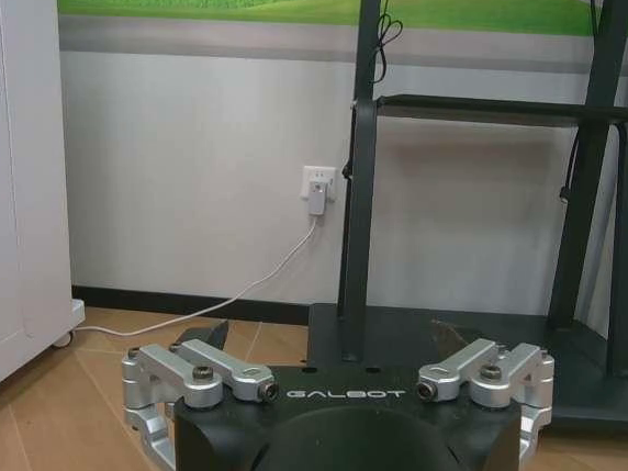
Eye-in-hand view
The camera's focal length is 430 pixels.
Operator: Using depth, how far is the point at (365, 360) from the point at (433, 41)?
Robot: About 76.2 cm, straight-line.
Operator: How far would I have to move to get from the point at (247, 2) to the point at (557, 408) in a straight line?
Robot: Somewhere around 107.7 cm.
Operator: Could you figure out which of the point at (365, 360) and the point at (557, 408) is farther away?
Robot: The farther one is the point at (365, 360).
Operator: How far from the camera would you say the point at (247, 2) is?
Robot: Somewhere near 103.4 cm.
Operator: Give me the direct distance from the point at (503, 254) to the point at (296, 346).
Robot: Looks like 58.9 cm.
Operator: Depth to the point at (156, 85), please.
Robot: Estimated at 108.6 cm.
